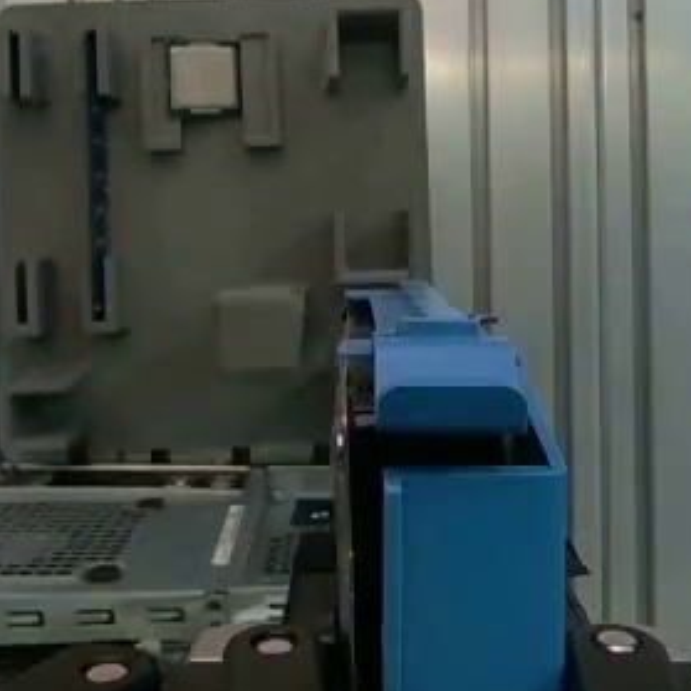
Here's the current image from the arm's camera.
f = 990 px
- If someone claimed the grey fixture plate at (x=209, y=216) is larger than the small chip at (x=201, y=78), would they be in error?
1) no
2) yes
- 1) no
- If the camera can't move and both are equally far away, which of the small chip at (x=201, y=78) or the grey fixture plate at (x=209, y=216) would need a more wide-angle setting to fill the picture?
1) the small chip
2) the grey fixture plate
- 2) the grey fixture plate
